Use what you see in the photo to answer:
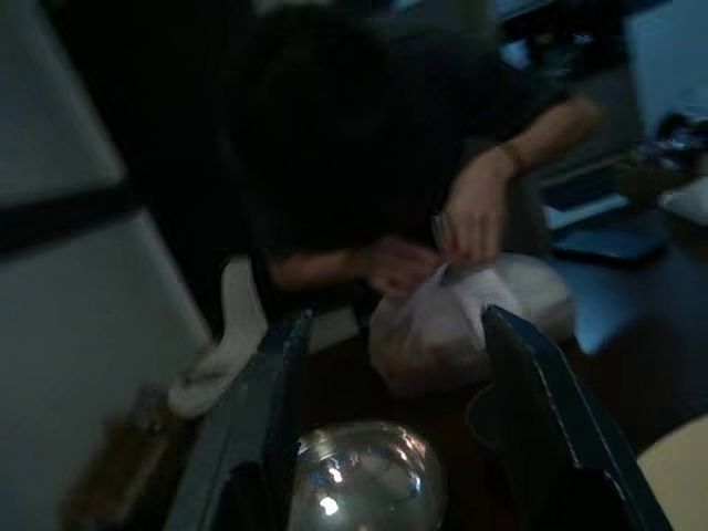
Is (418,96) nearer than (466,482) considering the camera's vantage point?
No

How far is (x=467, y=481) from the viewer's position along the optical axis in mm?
384

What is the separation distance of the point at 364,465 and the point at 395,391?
0.157 meters

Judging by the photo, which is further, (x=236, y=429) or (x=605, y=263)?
(x=605, y=263)

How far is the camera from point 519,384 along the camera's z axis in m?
0.090

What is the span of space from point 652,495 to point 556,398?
18mm

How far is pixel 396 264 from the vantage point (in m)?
0.535

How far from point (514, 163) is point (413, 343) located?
25.5 centimetres

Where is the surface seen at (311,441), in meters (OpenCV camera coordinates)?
(-0.040, 0.156, 0.396)

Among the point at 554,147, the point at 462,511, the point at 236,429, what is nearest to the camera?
the point at 236,429

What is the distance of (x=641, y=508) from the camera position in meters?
0.060

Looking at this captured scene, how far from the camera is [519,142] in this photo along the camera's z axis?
57.2 centimetres

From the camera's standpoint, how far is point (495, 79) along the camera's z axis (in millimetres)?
619

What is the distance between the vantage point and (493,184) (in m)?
0.524

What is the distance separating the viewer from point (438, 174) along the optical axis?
64.0cm

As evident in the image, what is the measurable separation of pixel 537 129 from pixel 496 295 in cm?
25.6

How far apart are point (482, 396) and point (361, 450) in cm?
11.5

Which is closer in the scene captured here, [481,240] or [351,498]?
[351,498]

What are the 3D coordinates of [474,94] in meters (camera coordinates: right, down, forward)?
(0.164, -0.239, 0.628)

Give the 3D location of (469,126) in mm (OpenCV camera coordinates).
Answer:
(165, -202, 657)

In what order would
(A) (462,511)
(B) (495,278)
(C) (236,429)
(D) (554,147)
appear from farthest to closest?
(D) (554,147), (B) (495,278), (A) (462,511), (C) (236,429)

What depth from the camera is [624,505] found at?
0.201ft

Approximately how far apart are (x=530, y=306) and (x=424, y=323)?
11.5 centimetres
